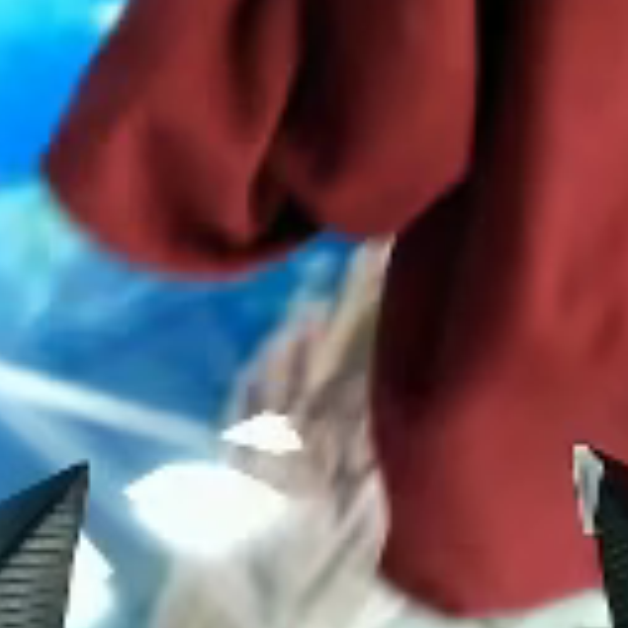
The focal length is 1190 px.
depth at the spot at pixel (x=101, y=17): 9.0 inches
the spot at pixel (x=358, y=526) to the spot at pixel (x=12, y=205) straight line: 5.6 inches
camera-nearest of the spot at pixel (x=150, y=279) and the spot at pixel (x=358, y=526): the spot at pixel (x=150, y=279)
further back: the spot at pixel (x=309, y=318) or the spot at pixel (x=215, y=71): the spot at pixel (x=309, y=318)
